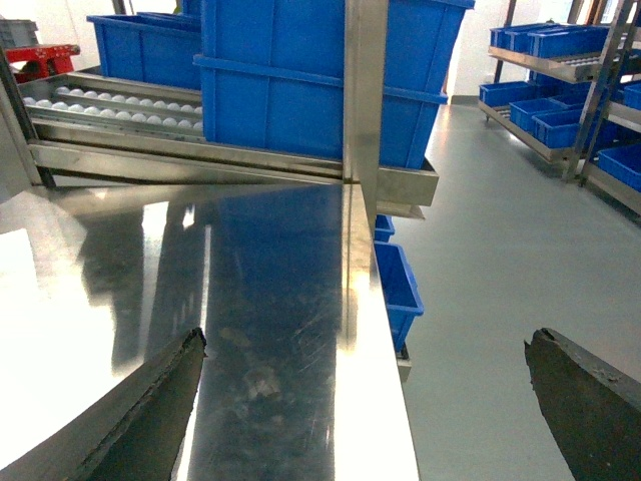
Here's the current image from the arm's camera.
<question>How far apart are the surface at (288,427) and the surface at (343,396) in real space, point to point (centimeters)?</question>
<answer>5.3 cm</answer>
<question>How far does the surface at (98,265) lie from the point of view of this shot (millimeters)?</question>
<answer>512 mm</answer>
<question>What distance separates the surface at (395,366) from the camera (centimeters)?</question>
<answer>36.7 cm</answer>
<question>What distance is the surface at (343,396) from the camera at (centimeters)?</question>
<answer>33.8 cm</answer>
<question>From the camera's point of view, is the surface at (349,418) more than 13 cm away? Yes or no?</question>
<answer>yes</answer>
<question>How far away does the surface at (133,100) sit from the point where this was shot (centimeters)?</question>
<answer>107.7 cm</answer>
